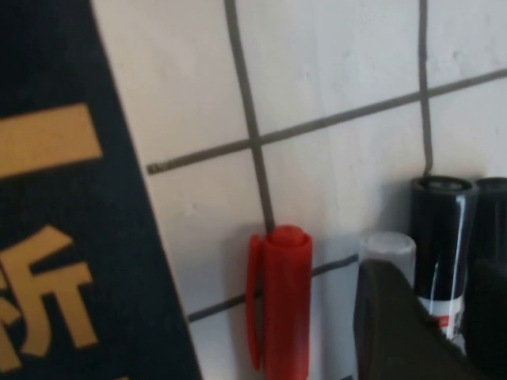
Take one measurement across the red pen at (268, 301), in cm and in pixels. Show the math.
Physical size ~ 1.7 cm
Edges: (246, 301), (309, 303)
Size in the image = sqrt((309 - 246)**2 + (303 - 301)**2) = 63 px
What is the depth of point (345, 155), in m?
0.13
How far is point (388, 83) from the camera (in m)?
0.13
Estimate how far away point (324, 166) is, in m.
0.13
